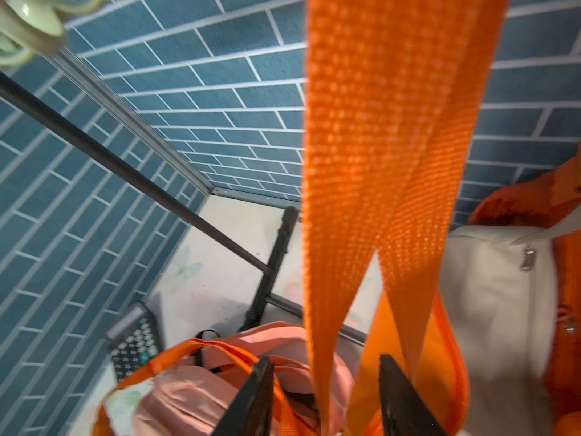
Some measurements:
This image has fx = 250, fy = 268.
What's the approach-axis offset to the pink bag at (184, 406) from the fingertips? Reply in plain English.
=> The fingertips would draw even with the pink bag at (184, 406) after a forward move of 14.0 centimeters.
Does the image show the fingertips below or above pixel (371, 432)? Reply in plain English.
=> The fingertips appear above pixel (371, 432) in the image.
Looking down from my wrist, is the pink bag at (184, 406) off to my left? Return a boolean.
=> True
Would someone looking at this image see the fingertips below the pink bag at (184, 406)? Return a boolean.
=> False.
